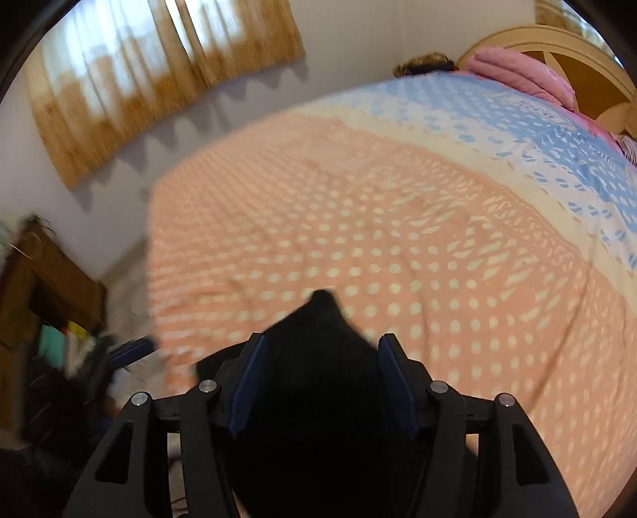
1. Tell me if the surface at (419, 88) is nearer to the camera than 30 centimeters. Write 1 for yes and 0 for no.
0
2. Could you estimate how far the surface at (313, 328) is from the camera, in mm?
approximately 184 millimeters
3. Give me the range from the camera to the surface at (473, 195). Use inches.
approximately 9.4 inches
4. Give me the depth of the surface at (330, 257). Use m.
approximately 0.228 meters
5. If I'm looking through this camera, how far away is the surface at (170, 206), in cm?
approximately 38.3 centimeters
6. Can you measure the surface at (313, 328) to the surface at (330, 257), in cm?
approximately 7.3 centimeters
